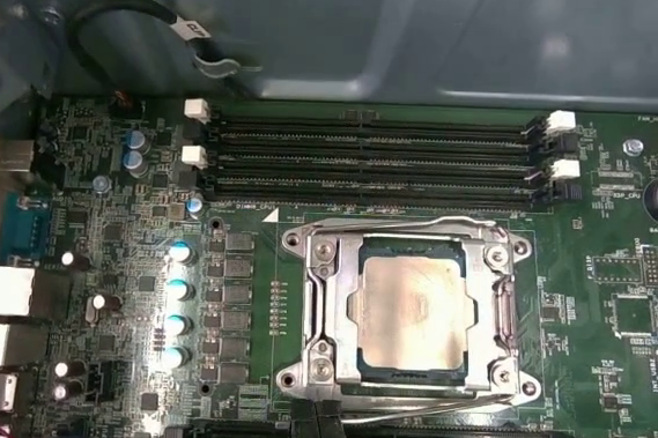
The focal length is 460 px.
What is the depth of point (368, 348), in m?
0.174
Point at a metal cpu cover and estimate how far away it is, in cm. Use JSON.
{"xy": [409, 317], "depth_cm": 17.6}
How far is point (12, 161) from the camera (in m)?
0.170
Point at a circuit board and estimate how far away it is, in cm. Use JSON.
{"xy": [586, 288], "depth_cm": 18.6}
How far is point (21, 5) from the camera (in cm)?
14.0
